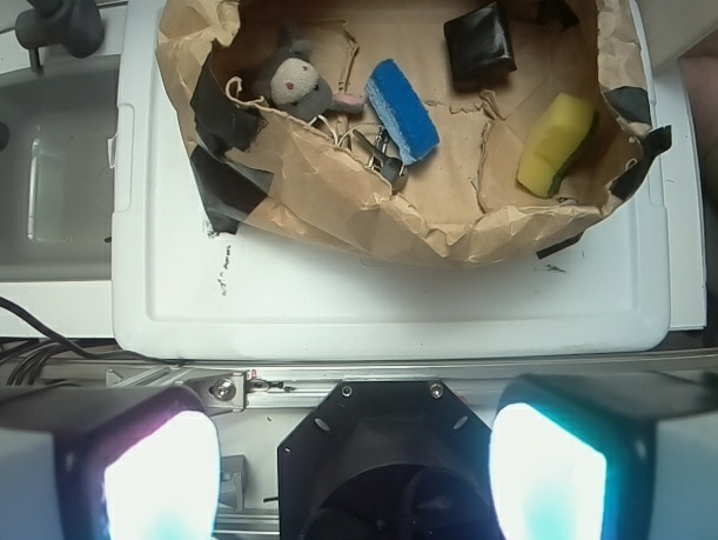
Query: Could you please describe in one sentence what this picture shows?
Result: A robot's gripper is positioned before an open brown container patched with black tape, which holds a grey plush toy, two sponges and a shiny black item, with a grey sink basin to the left.
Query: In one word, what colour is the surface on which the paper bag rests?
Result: White
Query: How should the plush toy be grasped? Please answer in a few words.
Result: Gently, around its soft body.
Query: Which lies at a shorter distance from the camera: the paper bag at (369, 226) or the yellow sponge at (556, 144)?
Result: The paper bag
